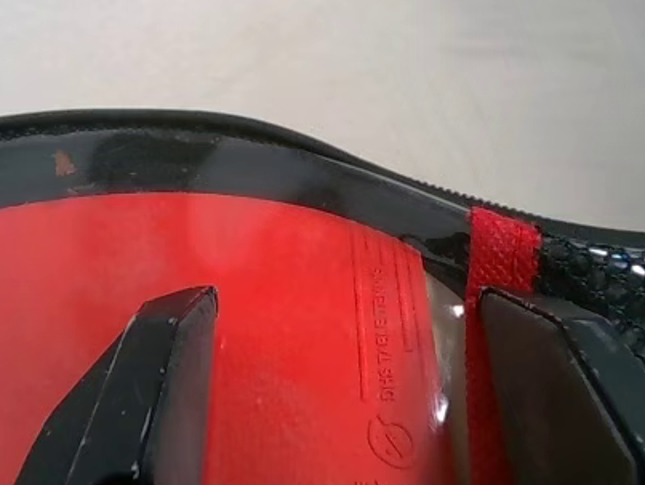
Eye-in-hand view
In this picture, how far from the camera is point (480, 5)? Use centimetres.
Around 21.5 centimetres.

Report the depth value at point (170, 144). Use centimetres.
Around 12.8 centimetres.

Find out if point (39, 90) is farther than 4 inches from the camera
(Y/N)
Y.

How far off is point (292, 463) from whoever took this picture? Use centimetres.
Around 9.8 centimetres.

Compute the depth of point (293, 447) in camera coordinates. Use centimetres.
Around 10.0 centimetres.

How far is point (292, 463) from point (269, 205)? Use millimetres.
Around 51 millimetres.

